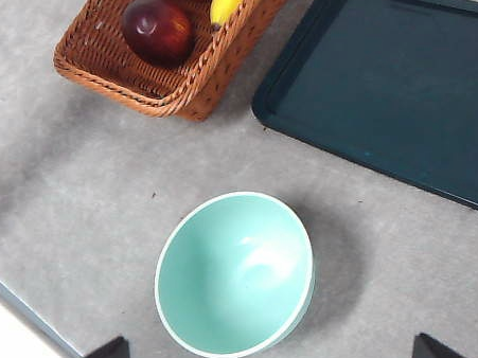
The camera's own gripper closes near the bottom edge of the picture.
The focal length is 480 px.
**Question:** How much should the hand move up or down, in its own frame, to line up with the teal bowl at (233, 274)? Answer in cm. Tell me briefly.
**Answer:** Move 9.8 cm down.

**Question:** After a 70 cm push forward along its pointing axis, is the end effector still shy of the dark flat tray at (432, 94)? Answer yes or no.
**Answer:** no

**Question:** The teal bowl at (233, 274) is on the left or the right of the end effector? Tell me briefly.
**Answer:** The teal bowl at (233, 274) lies to the gripper's left.

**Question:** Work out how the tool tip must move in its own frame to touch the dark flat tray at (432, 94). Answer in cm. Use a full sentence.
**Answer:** Move 12.8 cm to the right, 3.9 cm up and 29.0 cm forward.

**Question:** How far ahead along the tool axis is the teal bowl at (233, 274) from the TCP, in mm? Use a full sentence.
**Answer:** The remaining forward travel before the fingers are even with the teal bowl at (233, 274) is 246 mm.

